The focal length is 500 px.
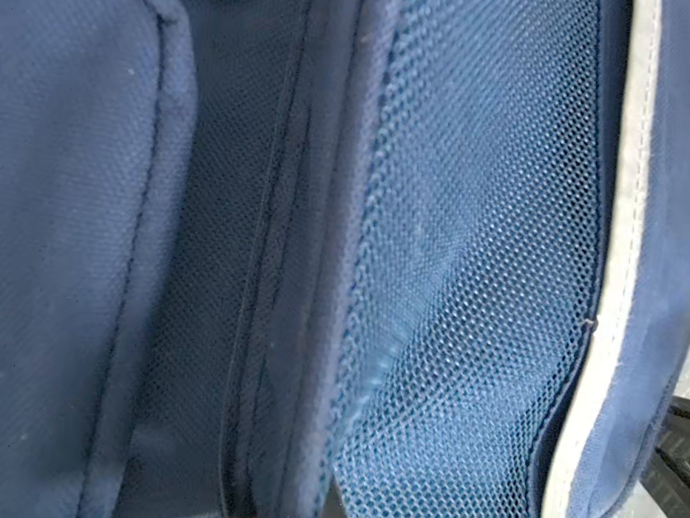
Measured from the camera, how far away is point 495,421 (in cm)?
13.0

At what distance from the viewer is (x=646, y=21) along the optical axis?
140 millimetres

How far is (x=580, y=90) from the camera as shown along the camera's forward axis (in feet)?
0.44

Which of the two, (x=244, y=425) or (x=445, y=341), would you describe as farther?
(x=445, y=341)

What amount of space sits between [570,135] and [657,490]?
5.18 inches

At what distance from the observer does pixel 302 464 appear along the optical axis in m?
0.08

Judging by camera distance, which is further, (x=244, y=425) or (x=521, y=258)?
(x=521, y=258)

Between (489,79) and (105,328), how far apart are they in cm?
9.0

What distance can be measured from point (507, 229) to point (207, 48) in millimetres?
78

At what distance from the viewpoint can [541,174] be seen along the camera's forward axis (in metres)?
0.13

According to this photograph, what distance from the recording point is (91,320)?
0.290 feet

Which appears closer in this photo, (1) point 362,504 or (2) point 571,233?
(1) point 362,504

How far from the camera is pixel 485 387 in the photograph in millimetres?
127

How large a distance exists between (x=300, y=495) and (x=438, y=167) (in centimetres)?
6.0

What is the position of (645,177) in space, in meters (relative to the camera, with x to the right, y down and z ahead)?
(0.079, -0.021, 0.140)

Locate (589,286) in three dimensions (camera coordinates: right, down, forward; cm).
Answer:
(6.4, 0.6, 14.0)

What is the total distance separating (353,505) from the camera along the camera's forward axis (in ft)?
0.36

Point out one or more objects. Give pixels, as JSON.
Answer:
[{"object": "mesh panel", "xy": [469, 190]}]
